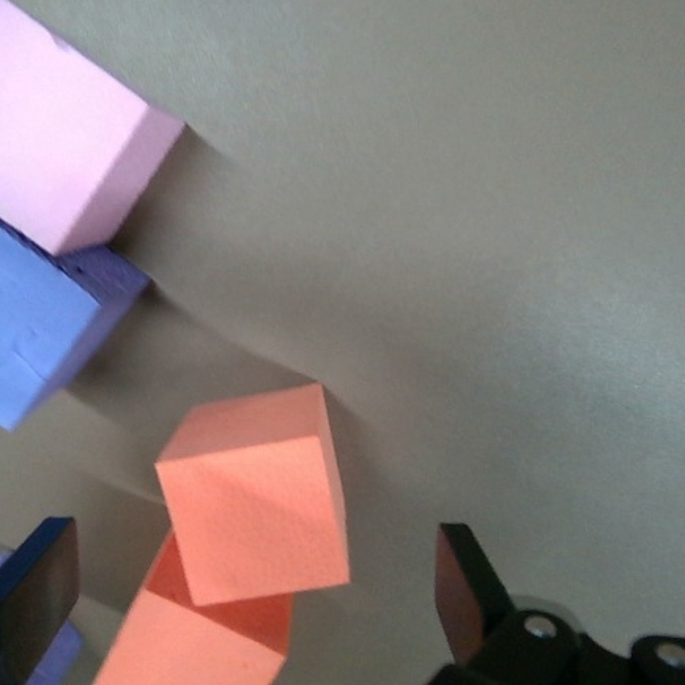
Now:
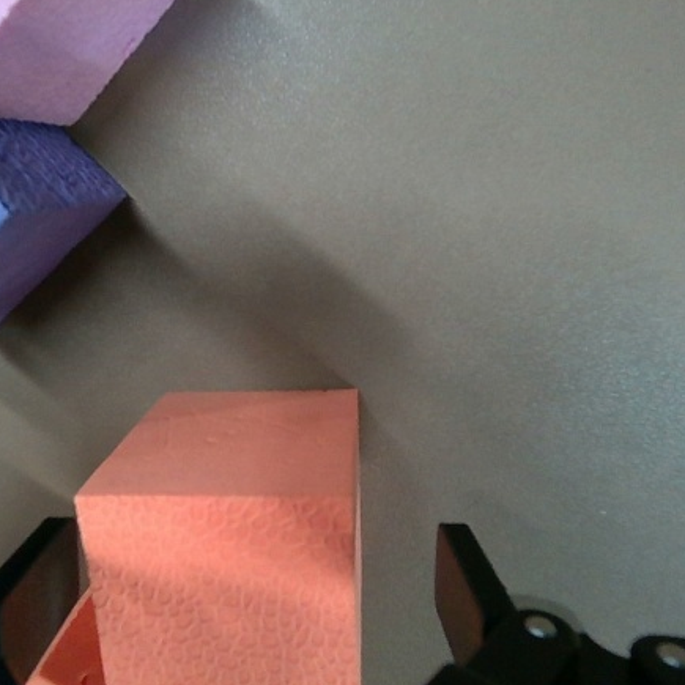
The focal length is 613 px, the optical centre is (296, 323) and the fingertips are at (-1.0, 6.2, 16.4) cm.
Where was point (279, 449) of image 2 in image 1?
[273, 422]
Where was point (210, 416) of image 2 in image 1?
[226, 413]
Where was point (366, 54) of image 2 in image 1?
[290, 170]
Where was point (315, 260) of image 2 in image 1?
[279, 303]
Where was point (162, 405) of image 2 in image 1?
[193, 412]
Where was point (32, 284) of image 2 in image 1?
[96, 346]
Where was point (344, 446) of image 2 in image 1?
[313, 414]
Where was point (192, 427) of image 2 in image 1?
[216, 420]
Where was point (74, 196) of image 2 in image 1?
[125, 286]
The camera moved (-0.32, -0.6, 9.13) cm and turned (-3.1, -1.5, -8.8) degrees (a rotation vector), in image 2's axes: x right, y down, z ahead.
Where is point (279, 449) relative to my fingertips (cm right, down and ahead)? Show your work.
Match in image 1: (273, 422)
Lens distortion: small
Corrected for the turn = (273, 422) rotated by (3.1, 1.5, 8.8) degrees = (277, 385)
Shift in y = 385 - 449 = -64 px
Pixels from centre = 385 - 323 = 62 px
Depth = (focal length * move down - pixels from centre * move ahead) / shift = (613 * (-0.6) - 62 * 9.13) / (-64) = (-367.8 - 566.06) / (-64) = -933.86 / (-64) = 14.6 cm
Right of the camera = (x - centre x) * depth / focal length = (279 - 296) * 14.6 / 613 = -0.4 cm
Down from the camera = (y - centre y) * depth / focal length = (449 - 323) * 14.6 / 613 = 3.0 cm
Offset = (right, down, depth) - fingertips = (-0.4, 3.0, 14.6) - (-1.0, 6.2, 16.4) = (0.6, -3.2, -1.8) cm
Would the fingertips close on that exact spot? no
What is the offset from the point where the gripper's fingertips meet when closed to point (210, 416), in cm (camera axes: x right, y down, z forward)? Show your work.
Match in image 1: (226, 413)
Lens distortion: small
Corrected for the turn = (226, 413) rotated by (3.1, 1.5, 8.8) degrees = (232, 369)
Shift in y = 369 - 416 = -47 px
Pixels from centre = 369 - 323 = 46 px
Depth = (focal length * move down - pixels from centre * move ahead) / shift = (613 * (-0.6) - 46 * 9.13) / (-47) = (-367.8 - 419.98) / (-47) = -787.78 / (-47) = 16.8 cm
Right of the camera = (x - centre x) * depth / focal length = (210 - 296) * 16.8 / 613 = -2.4 cm
Down from the camera = (y - centre y) * depth / focal length = (416 - 323) * 16.8 / 613 = 2.5 cm
Offset = (right, down, depth) - fingertips = (-2.4, 2.5, 16.8) - (-1.0, 6.2, 16.4) = (-1.4, -3.7, 0.4) cm
Would the fingertips close on that exact spot? no
